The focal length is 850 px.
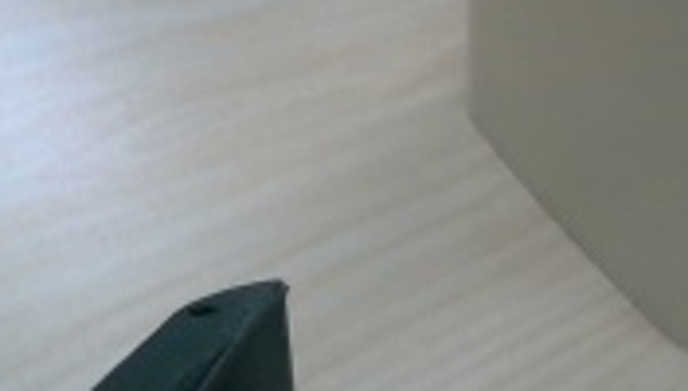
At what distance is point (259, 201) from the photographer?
0.260 meters

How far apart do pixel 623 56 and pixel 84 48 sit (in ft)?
0.631

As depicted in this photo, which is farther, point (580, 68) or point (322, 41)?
point (322, 41)

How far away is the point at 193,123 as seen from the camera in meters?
0.286

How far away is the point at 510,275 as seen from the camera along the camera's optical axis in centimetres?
23.5

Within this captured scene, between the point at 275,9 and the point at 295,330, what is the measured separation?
0.144m

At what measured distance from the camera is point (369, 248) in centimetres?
24.5

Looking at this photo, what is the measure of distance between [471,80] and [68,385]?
14.4cm

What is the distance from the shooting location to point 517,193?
0.845ft

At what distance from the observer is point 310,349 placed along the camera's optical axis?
22.2 centimetres

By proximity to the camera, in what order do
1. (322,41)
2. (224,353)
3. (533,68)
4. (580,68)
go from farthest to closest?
(322,41) > (533,68) > (580,68) > (224,353)

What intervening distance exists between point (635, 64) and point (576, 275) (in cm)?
7.0

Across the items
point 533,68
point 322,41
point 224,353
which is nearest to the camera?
point 224,353

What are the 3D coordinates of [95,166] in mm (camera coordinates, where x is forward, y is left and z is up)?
(273, 70, 8)

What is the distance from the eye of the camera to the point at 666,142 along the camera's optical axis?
18.8 cm

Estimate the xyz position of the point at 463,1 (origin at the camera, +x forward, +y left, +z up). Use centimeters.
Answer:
(32.9, -4.6, 7.4)

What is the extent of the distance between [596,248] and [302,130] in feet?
0.334

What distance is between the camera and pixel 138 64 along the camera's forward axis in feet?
1.008

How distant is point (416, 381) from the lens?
213 mm

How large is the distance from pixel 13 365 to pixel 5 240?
0.042 metres

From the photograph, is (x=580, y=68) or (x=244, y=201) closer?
(x=580, y=68)

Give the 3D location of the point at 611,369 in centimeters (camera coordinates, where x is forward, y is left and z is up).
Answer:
(21.1, -6.9, -4.5)

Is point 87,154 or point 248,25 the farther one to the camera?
point 248,25
